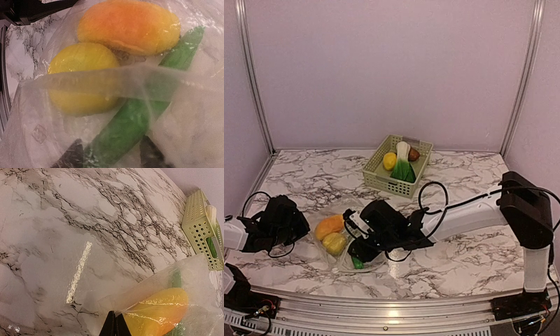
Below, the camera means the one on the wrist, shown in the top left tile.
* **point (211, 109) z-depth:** 9.9 cm
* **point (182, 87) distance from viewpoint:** 11.6 cm
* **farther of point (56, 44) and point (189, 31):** Point (56, 44)
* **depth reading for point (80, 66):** 10.0 cm
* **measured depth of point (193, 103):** 10.8 cm
